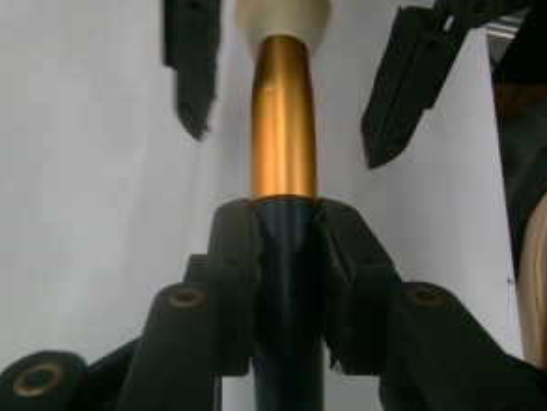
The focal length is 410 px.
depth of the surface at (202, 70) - 11 cm
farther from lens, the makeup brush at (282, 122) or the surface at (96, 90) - The surface at (96, 90)
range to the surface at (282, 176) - 9 cm
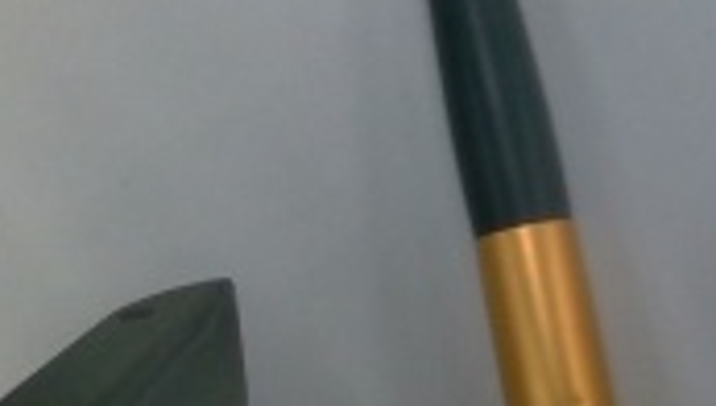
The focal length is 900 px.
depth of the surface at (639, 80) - 15 cm
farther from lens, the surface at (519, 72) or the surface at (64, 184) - The surface at (64, 184)
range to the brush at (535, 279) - 14 cm
